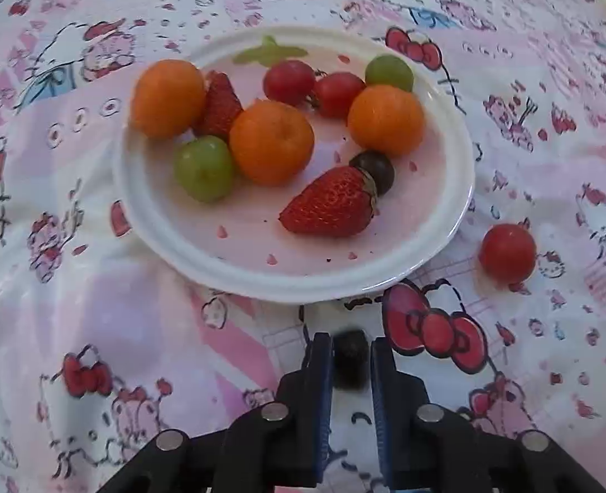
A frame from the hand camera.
The surface at column 374, row 486 or the red tomato at column 507, row 253: which one is nearer the camera? Use a full sentence.

Between the surface at column 374, row 486 and the red tomato at column 507, row 253, the one more in the foreground is the surface at column 374, row 486.

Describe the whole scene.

A white-rimmed plate with a pink inside holds small orange citrus fruits, strawberries, green and dark round fruits, and small red tomato-like fruits. It sits on a pale cloth printed with pink and red cartoon characters and bows, with another red fruit lying to the right of the plate. At the bottom, the black jaws of a gripper are on either side of a small dark round item.

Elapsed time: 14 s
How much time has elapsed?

14 seconds

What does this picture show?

A black gripper is at a small dark round item in front of a plate of mixed fruit on a cartoon-patterned cloth.

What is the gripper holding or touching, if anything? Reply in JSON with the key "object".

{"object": "small dark round item, possibly a grape"}

Of the dark grape at column 350, row 358 and the white plate at column 436, row 230, which lies nearer to the camera? Use a full sentence.

Depth-wise, of the dark grape at column 350, row 358 and the white plate at column 436, row 230, the nearer is the dark grape.

